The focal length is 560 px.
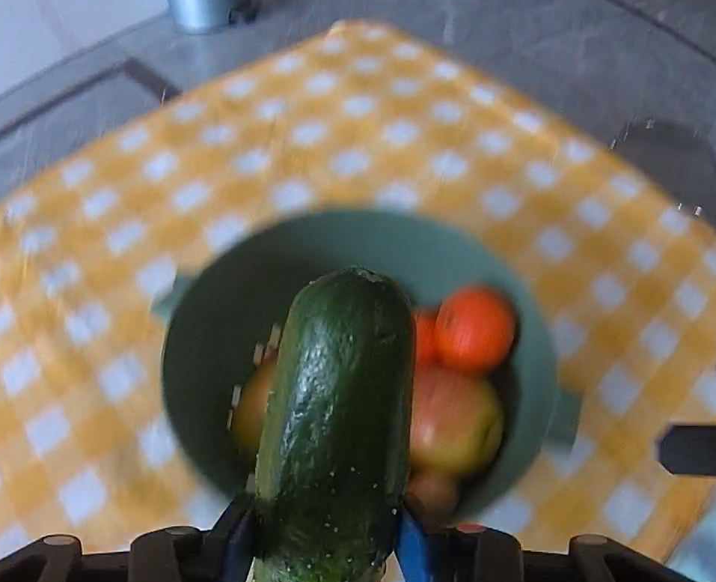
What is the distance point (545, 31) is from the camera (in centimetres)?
154.8

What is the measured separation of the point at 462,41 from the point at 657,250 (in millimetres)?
1229

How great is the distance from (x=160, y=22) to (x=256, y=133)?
1.358m

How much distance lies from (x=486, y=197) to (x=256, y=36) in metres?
1.250

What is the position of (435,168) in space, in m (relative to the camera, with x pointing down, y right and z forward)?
(-0.106, 0.067, 0.471)

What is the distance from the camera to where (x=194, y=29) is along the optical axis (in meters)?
1.476

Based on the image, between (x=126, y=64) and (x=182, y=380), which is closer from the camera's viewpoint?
(x=182, y=380)

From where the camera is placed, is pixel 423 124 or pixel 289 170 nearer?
pixel 289 170

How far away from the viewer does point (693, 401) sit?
0.346m

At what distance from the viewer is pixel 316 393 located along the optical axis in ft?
0.432

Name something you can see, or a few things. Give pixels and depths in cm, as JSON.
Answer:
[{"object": "dark green cucumber", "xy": [339, 428], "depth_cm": 12.6}, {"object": "green bowl", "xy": [365, 241], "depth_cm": 34.3}, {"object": "red-green apple", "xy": [455, 425], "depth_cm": 26.9}]

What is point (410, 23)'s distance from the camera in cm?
151.4

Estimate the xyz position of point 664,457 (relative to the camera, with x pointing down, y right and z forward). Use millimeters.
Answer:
(55, 111, 171)

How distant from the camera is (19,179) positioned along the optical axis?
43.32 inches

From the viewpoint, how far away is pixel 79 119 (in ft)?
4.027

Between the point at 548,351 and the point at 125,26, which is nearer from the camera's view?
the point at 548,351

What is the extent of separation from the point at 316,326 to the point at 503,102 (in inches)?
18.98

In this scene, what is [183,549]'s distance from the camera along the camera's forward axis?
9.4 centimetres
